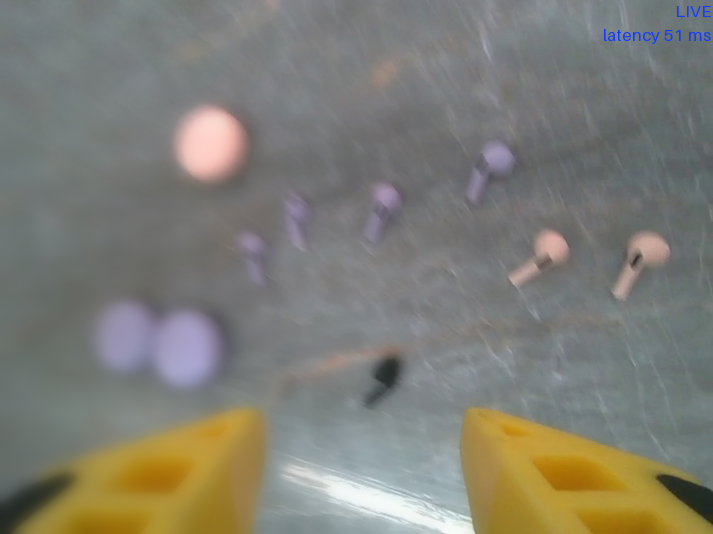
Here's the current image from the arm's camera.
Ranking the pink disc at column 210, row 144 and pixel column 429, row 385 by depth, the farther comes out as the pink disc at column 210, row 144.
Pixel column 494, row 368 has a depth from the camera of 22 centimeters.
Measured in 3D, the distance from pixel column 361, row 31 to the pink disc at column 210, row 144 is 12 centimeters.
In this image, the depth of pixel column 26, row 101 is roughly 40 centimeters.
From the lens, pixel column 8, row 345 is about 37 centimeters away.
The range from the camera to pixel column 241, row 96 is 31 centimeters.
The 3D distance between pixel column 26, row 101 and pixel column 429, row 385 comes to 44 centimeters.
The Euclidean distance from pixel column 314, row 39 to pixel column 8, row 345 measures 35 centimeters.
